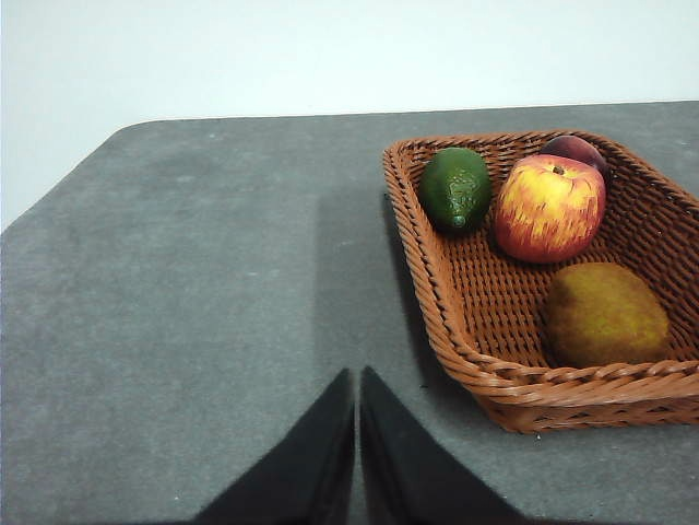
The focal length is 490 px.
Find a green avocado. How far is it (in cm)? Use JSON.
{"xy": [455, 186], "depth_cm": 36.1}
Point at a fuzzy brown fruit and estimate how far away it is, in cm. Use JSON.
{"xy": [608, 315], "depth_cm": 24.2}
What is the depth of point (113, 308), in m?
0.34
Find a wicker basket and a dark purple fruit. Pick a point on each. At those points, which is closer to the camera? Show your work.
Wicker basket: at (459, 329), depth ≈ 21.9 cm
Dark purple fruit: at (578, 149), depth ≈ 37.0 cm
Comparison: 21.9 < 37.0
Answer: wicker basket
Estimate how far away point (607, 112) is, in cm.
67.6
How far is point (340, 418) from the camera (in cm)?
9.5
